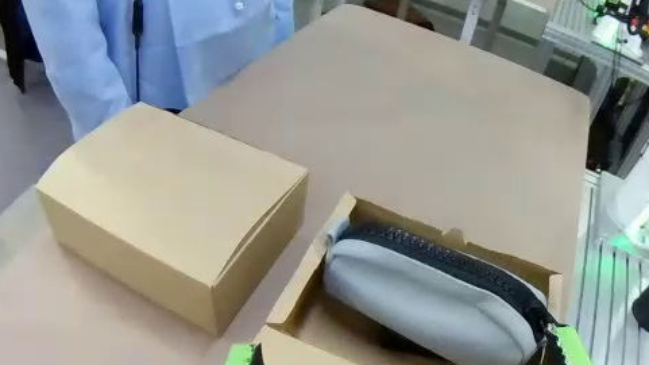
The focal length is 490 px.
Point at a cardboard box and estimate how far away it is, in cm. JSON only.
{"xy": [181, 210], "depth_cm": 43.6}
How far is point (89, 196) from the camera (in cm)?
41.3
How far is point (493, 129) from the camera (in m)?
0.853
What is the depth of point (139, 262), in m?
0.410
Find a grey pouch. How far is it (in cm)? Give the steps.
Location: (466, 310)
Edge pixels: (411, 339), (455, 250)
Span in pixels = sqrt((455 - 411)^2 + (339 - 250)^2) = 99 px
Real span: about 9.5 cm
Depth = focal length * real span / span in pixels = 490 * 9.5 / 99 = 47.0 cm
